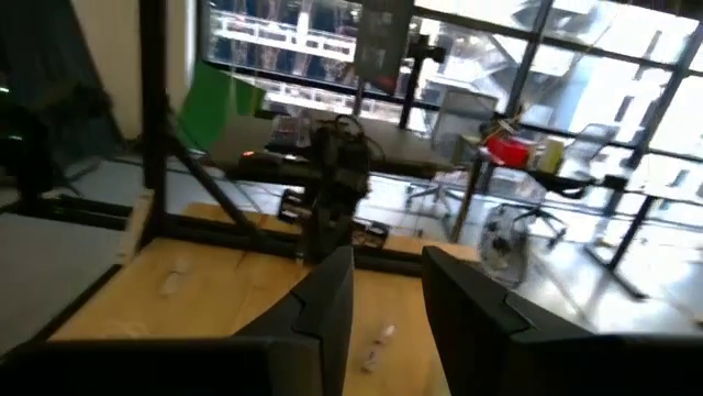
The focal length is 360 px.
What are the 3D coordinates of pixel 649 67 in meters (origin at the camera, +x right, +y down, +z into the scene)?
(2.804, -1.258, 3.399)

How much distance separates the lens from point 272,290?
0.664m

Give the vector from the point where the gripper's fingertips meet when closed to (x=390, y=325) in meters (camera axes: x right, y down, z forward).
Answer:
(0.046, 0.210, 0.532)

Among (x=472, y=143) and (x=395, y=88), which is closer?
(x=395, y=88)

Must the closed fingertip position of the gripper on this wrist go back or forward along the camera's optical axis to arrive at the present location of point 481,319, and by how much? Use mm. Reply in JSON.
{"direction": "back", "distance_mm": 44}

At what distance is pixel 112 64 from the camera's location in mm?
2901

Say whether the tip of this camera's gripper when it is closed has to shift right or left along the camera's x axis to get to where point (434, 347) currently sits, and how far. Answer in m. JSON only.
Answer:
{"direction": "right", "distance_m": 0.120}

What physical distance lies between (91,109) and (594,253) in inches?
144.65

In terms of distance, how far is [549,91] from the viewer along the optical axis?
11.291 ft

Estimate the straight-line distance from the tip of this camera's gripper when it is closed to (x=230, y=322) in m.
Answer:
0.546

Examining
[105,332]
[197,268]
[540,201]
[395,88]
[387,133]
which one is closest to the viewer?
[105,332]

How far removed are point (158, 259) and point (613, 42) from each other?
415.6cm

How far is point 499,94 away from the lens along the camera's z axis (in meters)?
3.421

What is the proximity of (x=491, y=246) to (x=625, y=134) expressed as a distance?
7.042ft

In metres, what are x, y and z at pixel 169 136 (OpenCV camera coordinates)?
(-0.349, -0.113, 0.652)

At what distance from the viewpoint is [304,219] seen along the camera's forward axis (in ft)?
1.872

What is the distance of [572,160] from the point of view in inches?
106.03

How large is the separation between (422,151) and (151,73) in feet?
2.918

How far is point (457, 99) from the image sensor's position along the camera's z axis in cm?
303.7

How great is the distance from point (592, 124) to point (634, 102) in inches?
25.98

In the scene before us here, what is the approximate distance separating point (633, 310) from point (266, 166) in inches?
108.15

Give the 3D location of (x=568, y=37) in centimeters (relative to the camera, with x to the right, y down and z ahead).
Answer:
(195.4, -149.4, 329.1)

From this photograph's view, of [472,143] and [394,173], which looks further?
[472,143]

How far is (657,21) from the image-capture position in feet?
10.735

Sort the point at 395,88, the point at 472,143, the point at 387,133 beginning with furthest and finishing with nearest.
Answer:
the point at 472,143
the point at 387,133
the point at 395,88

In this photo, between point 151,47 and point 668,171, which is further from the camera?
point 668,171

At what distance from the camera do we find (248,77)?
3392 mm
